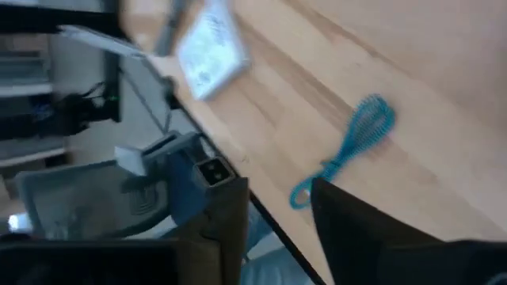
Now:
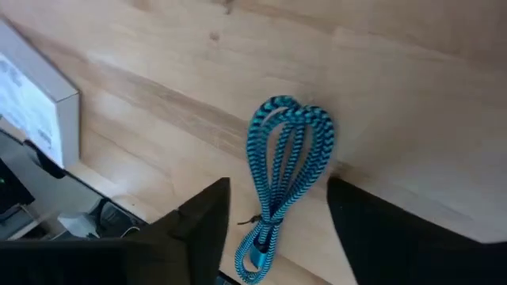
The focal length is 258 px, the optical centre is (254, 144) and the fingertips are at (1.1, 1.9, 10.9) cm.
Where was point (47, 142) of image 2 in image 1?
[201, 81]
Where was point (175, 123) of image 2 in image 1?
[305, 96]
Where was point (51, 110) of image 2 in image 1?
[229, 63]
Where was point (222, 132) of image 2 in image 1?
[332, 109]
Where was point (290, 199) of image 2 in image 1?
[351, 154]
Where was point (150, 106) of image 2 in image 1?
[295, 83]
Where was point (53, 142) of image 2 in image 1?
[209, 81]
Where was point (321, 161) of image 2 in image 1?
[379, 134]
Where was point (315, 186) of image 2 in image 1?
[369, 149]
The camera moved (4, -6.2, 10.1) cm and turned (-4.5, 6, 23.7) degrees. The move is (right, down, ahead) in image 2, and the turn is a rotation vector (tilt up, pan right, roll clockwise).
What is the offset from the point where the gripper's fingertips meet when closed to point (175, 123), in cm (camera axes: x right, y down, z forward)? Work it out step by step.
In image 1: (305, 96)
Lens distortion: small
With the camera's turn undone = (305, 96) rotated by (4.5, -6, -23.7) degrees = (251, 65)
Parallax in x = 251 − 175 = 76 px
Pixels from centre = 251 − 254 = -3 px
Depth = (focal length × move right − pixels from centre × move ahead) ÷ parallax = (258 × 4 − (-3) × 10.1) ÷ 76 = (1032 − (-30.3)) ÷ 76 = 1062.3 ÷ 76 = 14.0 cm
Right of the camera = (x − centre x) × depth ÷ focal length = (175 − 254) × 14.0 ÷ 258 = -4.3 cm
Down from the camera = (y − centre y) × depth ÷ focal length = (123 − 144) × 14.0 ÷ 258 = -1.1 cm
From the fingertips = (right, down, depth) − fingertips = (-4.3, -1.1, 14.0) − (1.1, 1.9, 10.9) = (-5.4, -3.0, 3.1) cm
Between the fingers? no
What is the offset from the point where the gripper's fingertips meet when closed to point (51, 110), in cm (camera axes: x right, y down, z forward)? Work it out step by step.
In image 1: (229, 63)
Lens distortion: small
With the camera's turn undone = (229, 63) rotated by (4.5, -6, -23.7) degrees = (165, 62)
Parallax in x = 165 − 51 = 114 px
Pixels from centre = 165 − 254 = -89 px
Depth = (focal length × move right − pixels from centre × move ahead) ÷ parallax = (258 × 4 − (-89) × 10.1) ÷ 114 = (1032 − (-898.9)) ÷ 114 = 1930.9 ÷ 114 = 16.9 cm
Right of the camera ≈ -13.5 cm
Down from the camera ≈ -2.2 cm
From the fingertips = (right, down, depth) − fingertips = (-13.5, -2.2, 16.9) − (1.1, 1.9, 10.9) = (-14.6, -4.1, 6.0) cm
Between the fingers? no
